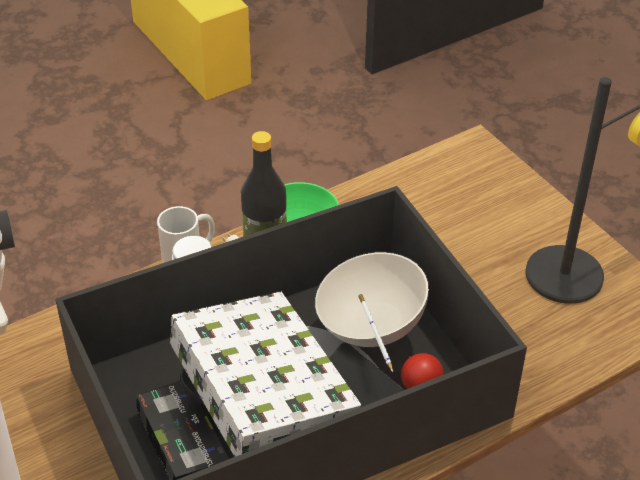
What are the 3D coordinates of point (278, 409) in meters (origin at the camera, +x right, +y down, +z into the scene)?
(-0.059, 0.241, 1.702)

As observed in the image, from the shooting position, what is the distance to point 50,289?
297.1 centimetres

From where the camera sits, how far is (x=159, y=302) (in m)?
1.940

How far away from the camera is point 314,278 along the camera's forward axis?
2078mm

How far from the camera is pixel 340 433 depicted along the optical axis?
66.85 inches

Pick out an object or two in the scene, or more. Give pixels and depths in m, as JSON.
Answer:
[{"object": "bowl", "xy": [383, 293], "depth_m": 1.998}]

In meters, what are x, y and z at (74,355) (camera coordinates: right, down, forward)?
(-0.377, 0.177, 1.839)

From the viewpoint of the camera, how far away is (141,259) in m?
3.048

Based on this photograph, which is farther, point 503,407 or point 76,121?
point 76,121

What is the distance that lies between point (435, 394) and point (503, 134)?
178.6cm

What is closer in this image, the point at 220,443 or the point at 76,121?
the point at 220,443

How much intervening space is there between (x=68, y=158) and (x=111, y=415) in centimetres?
176.1

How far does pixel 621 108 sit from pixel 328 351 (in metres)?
1.871

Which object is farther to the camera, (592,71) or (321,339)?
(592,71)

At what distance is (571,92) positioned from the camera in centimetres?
355.7

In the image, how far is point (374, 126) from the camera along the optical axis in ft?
11.277

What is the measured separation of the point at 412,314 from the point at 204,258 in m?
0.349

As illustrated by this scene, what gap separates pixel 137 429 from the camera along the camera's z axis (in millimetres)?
1871
